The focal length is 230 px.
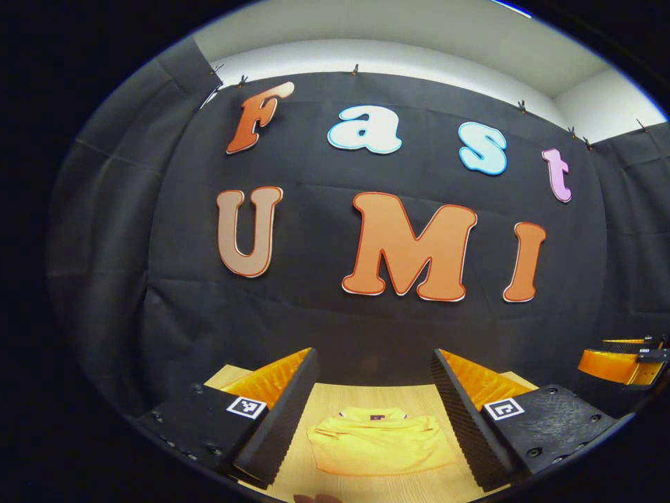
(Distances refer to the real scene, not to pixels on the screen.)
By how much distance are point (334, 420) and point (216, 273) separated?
66.8cm

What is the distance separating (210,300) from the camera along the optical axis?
28.49 inches

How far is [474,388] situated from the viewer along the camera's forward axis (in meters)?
0.073

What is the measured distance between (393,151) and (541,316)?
84.0 centimetres

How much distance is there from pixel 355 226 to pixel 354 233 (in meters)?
0.024

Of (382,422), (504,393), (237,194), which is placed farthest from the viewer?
(237,194)

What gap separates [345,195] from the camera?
2.185ft

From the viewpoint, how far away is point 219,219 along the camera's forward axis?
0.728 metres

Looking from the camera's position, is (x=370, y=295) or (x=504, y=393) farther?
(x=370, y=295)

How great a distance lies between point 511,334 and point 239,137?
1319mm

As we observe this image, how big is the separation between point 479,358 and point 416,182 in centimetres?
70.5

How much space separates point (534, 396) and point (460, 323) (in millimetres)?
659

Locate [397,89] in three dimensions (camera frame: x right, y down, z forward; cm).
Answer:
(18.8, -69.2, 60.4)

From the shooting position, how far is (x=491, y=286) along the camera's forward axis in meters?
0.559

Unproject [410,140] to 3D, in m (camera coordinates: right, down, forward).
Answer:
(0.225, -0.410, 0.609)

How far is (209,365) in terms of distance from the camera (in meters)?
0.681

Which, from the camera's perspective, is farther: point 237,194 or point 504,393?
point 237,194

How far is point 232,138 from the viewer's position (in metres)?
0.738

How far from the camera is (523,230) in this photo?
1.679ft

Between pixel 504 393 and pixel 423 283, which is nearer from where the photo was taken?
pixel 504 393

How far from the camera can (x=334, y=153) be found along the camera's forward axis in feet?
2.206

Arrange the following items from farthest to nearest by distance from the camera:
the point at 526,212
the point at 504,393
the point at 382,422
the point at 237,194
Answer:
the point at 237,194, the point at 526,212, the point at 382,422, the point at 504,393

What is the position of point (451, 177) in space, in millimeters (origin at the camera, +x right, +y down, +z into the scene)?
(344, -263, 576)
